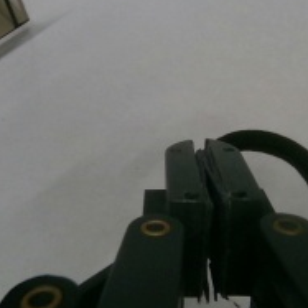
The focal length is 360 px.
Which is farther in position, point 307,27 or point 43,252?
point 307,27

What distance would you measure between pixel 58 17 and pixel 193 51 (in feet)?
0.22

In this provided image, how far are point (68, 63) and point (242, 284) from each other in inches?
4.94

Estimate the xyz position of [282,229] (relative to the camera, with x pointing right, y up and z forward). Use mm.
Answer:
(25, -15, 69)

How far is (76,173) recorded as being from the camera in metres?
0.14

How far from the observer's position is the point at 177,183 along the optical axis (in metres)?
0.08

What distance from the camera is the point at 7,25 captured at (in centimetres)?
16.3

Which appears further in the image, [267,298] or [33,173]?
[33,173]

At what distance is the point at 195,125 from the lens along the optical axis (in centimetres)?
15.5

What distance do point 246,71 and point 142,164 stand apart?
0.07 m

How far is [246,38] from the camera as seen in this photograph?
175mm

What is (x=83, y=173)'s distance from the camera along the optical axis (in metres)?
0.14

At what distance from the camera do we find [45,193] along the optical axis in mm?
140

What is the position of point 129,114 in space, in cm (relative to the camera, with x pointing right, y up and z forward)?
(-1.1, 1.7, 15.5)

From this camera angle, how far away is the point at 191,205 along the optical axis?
0.249ft

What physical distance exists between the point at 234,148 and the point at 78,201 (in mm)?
71

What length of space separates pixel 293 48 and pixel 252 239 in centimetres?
13.1

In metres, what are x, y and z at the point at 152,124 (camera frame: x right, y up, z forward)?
(-0.001, 0.013, 0.154)

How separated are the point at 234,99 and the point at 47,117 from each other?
3.26 inches

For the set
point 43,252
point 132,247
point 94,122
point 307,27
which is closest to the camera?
point 132,247

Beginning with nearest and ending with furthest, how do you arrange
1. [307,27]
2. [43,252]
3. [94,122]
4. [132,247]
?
1. [132,247]
2. [43,252]
3. [94,122]
4. [307,27]

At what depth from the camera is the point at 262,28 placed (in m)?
0.18

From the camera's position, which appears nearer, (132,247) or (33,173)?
(132,247)
